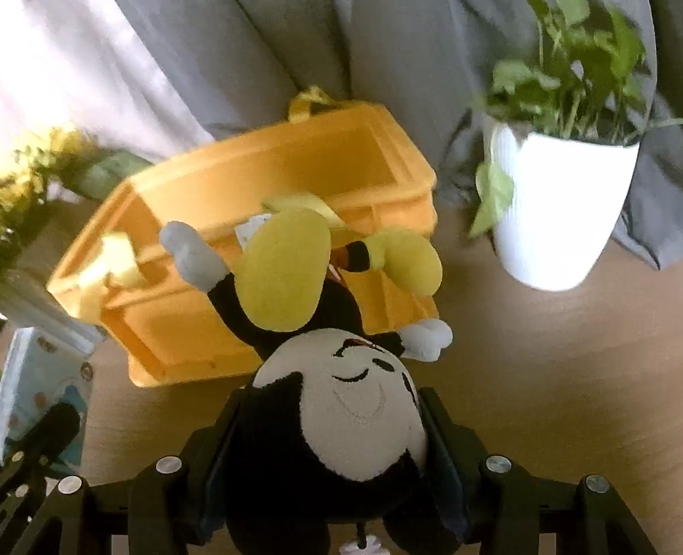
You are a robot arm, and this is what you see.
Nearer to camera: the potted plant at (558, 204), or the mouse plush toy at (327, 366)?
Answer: Closer: the mouse plush toy
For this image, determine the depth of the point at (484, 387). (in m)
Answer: About 0.246 metres.
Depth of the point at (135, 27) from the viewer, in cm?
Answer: Somewhere near 29.8 centimetres.
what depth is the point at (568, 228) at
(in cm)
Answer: Approximately 23.9 centimetres.
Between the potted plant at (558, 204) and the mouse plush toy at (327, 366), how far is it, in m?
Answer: ~0.226 metres
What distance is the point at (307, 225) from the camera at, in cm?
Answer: 10.7 centimetres from the camera.
